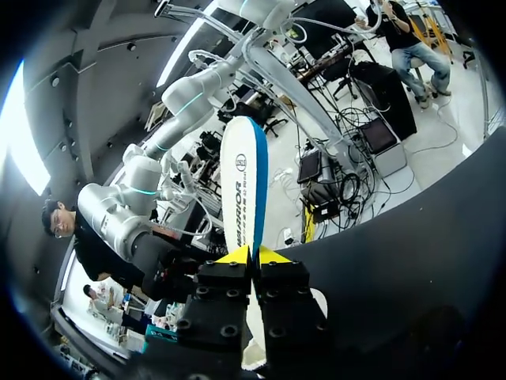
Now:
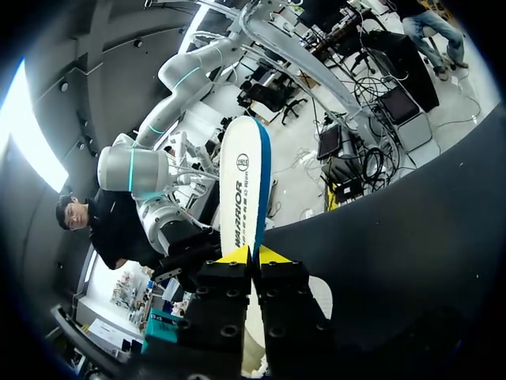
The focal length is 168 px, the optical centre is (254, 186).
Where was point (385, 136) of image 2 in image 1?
[362, 162]
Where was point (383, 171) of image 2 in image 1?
[358, 194]
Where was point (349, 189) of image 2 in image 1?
[326, 211]
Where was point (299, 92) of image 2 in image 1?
[279, 111]
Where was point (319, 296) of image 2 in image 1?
[318, 301]
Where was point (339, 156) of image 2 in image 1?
[318, 181]
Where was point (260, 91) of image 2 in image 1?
[242, 109]
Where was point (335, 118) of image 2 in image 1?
[316, 144]
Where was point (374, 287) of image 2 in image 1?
[356, 292]
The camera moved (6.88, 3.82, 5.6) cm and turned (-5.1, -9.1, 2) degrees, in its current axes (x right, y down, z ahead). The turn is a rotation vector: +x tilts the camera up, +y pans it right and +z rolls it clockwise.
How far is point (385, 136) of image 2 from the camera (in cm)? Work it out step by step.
Match in image 1: (362, 162)
Lens distortion: too large to triangulate
Depth ≈ 77.8 cm
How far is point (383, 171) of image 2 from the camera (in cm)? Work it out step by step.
Match in image 1: (358, 194)
Lens distortion: too large to triangulate
Depth ≈ 77.1 cm
